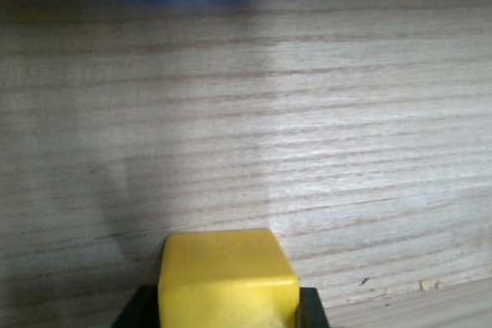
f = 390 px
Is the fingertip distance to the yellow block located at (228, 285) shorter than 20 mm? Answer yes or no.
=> No.
